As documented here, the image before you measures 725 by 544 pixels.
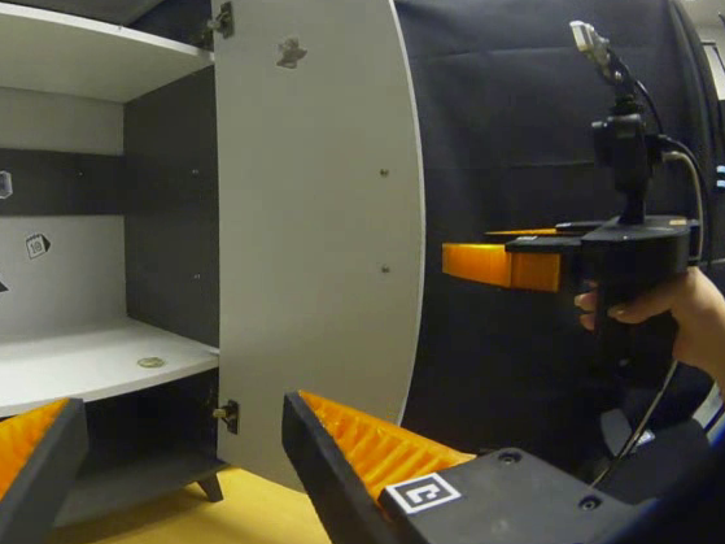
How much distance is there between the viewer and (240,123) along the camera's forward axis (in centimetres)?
44.3

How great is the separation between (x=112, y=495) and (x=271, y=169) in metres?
0.518

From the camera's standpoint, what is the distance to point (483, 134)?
3.496 ft

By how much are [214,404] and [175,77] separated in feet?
1.795

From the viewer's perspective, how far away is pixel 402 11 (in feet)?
3.617

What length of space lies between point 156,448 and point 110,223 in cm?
43.8

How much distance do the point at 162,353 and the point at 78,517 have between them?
0.284 meters

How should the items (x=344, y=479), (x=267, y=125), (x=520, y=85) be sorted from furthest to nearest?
(x=520, y=85) → (x=267, y=125) → (x=344, y=479)

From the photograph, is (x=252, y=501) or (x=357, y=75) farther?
(x=252, y=501)

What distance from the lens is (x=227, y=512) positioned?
0.582 m

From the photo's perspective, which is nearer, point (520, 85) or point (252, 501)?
point (252, 501)

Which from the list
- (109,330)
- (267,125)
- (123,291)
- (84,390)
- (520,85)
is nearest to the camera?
(84,390)

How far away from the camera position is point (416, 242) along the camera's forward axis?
1.223 feet

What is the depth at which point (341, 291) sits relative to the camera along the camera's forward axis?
417mm

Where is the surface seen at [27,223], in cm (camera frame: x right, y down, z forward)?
(-48.2, -6.8, 45.6)

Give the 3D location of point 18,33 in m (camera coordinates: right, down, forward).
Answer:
(-0.339, -0.291, 0.254)

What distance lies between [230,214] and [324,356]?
219 mm

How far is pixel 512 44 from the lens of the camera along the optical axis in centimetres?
99.7

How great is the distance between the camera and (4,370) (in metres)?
0.336

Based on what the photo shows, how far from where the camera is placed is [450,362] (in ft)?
3.570

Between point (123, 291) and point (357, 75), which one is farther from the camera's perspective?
point (123, 291)

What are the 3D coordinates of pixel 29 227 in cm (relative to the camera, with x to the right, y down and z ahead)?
(-48.0, -6.1, 45.8)

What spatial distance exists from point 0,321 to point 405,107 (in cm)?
62.6
